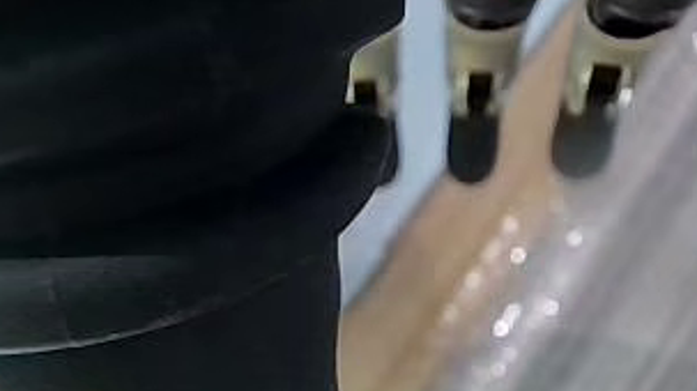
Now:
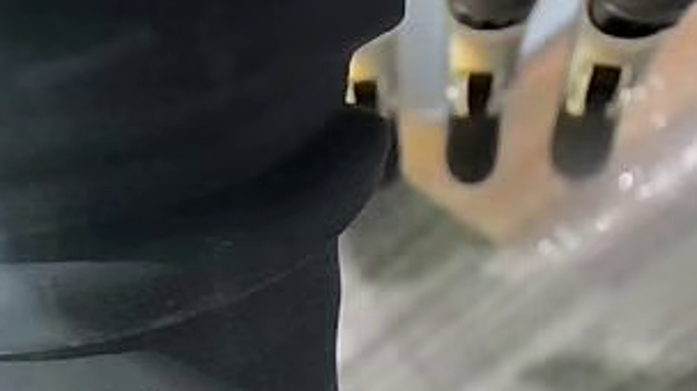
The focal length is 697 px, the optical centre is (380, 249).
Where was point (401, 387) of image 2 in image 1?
out of view
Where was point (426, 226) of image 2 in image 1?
out of view
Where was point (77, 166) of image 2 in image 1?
on the gripper
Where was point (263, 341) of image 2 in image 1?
on the gripper
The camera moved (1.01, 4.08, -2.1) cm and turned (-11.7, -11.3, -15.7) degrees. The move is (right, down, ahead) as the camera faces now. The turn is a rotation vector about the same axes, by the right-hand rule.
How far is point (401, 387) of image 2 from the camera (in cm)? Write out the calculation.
In image 1: out of view, so can't triangulate
Depth by eye ≈ 59.3 cm
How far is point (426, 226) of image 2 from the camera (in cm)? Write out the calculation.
In image 1: out of view, so can't triangulate
Depth by eye ≈ 61.1 cm
